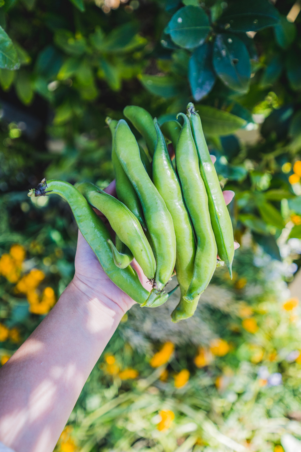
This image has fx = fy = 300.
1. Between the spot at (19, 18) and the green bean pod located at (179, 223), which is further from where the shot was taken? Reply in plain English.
The spot at (19, 18) is deeper.
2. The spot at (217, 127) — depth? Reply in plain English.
The camera is 353mm from the spot at (217, 127).
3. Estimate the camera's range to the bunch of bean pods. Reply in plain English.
Approximately 273mm.
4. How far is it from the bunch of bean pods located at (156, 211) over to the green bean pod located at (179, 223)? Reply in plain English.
About 28mm apart.
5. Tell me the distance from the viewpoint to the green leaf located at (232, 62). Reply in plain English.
Approximately 325mm.
